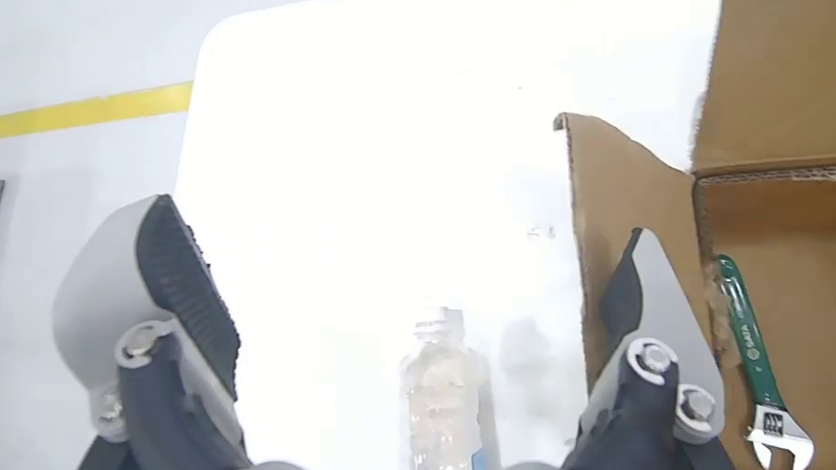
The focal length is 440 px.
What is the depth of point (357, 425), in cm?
38.9
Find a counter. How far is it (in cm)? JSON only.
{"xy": [387, 109], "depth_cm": 45.6}
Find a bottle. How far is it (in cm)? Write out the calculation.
Location: (442, 404)
Opposite edges: (405, 405), (492, 396)
Size in pixels = √((492 − 405)² + (405 − 396)²) = 87 px
Real size ≈ 7.4 cm
Distance from the camera = focal length × real size / size in pixels = 440 × 7.4 / 87 = 37.4 cm
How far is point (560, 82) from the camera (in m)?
0.408
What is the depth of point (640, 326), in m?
0.092
